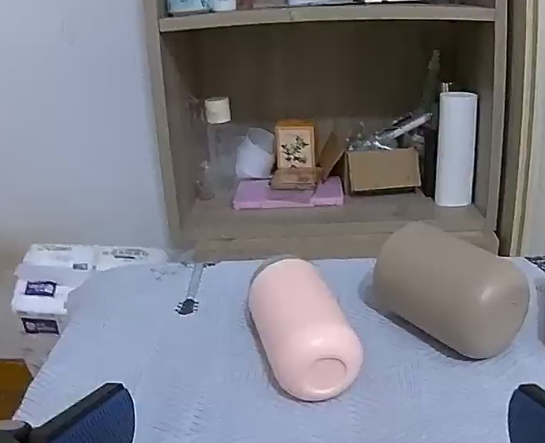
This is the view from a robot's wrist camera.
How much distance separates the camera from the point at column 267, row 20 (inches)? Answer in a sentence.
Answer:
The point at column 267, row 20 has a depth from the camera of 30.4 in.
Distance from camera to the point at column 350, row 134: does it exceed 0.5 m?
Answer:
yep
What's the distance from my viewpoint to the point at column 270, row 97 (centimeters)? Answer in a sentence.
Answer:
The estimated depth of the point at column 270, row 97 from the camera is 107.4 cm.
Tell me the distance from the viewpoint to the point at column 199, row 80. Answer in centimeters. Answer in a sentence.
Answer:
The point at column 199, row 80 appears at a camera distance of 101.9 cm.
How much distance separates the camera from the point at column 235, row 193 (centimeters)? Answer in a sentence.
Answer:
The point at column 235, row 193 appears at a camera distance of 98.9 cm.
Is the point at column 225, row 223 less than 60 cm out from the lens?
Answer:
nope
